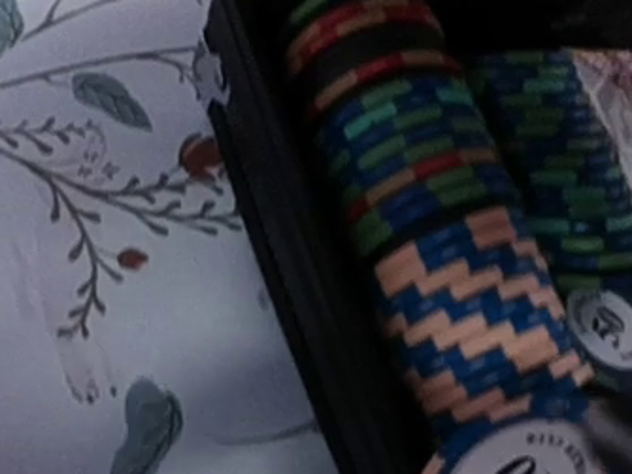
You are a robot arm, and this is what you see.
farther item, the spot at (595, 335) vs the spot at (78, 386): spot at (595, 335)
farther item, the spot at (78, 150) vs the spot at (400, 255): spot at (78, 150)
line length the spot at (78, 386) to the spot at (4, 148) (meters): 0.056
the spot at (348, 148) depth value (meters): 0.125
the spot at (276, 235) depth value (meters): 0.132
